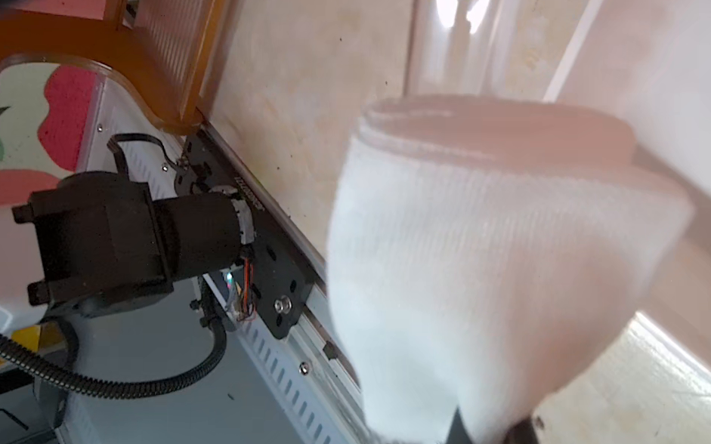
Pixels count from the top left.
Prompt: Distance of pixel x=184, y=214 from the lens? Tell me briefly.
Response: 44.3 cm.

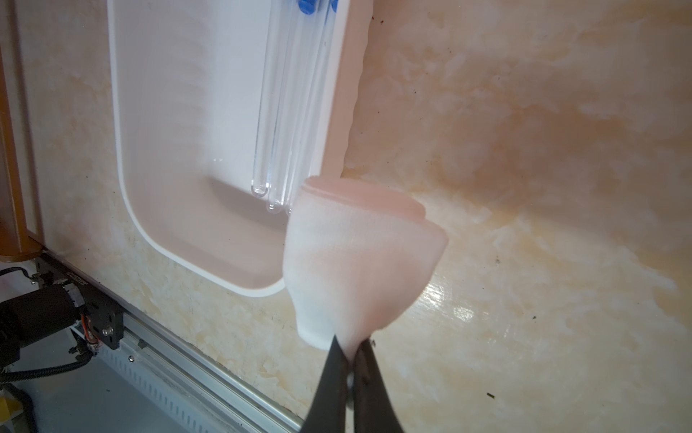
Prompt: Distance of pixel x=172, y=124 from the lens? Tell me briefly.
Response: 19.9 cm.

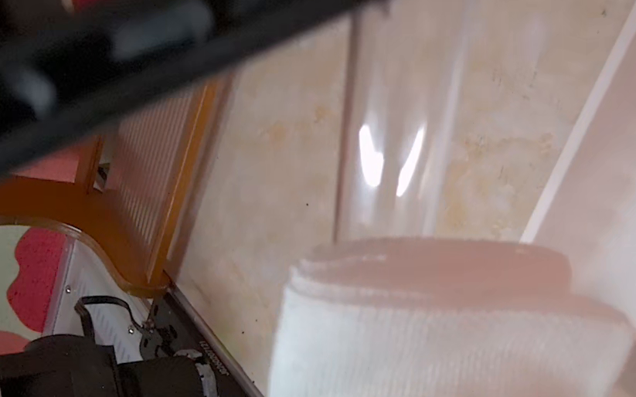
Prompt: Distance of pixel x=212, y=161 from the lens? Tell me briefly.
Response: 48.9 cm.

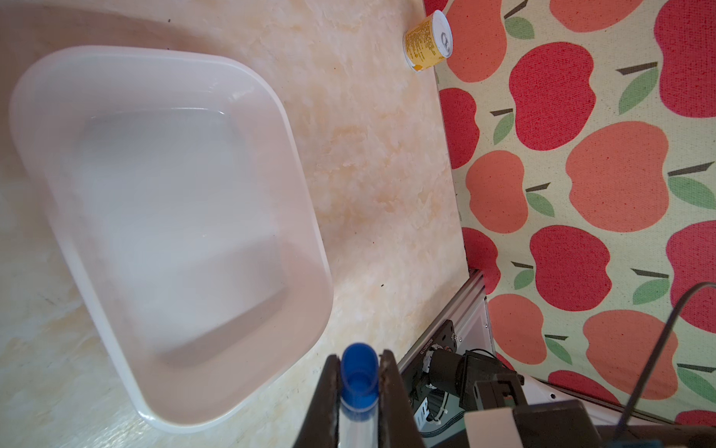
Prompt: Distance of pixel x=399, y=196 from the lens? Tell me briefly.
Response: 46.0 cm.

